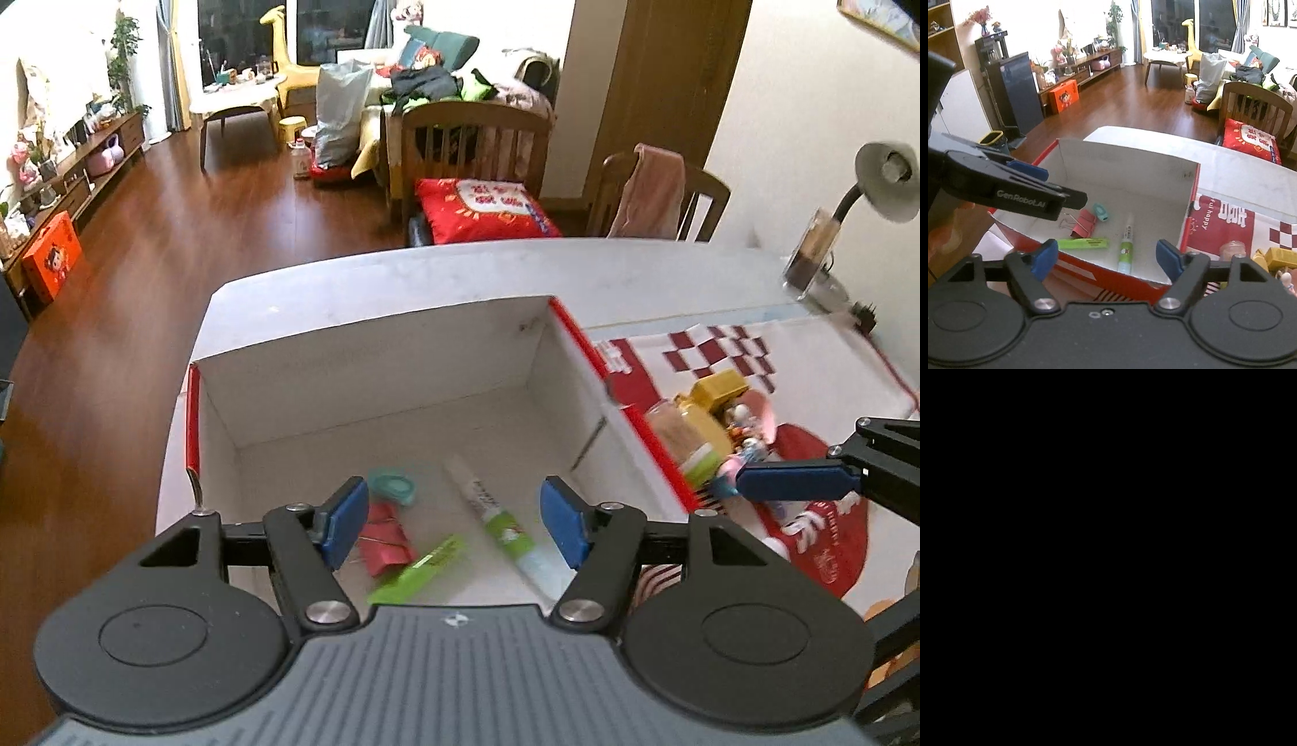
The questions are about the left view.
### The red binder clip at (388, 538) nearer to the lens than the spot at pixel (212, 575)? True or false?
false

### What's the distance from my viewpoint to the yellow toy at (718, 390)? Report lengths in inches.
15.2 inches

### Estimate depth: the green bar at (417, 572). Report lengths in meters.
0.271 meters

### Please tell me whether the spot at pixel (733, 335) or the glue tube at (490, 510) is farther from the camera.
the spot at pixel (733, 335)

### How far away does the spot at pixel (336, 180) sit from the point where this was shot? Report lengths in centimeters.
220.9 centimeters

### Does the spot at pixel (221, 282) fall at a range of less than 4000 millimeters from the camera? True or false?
true

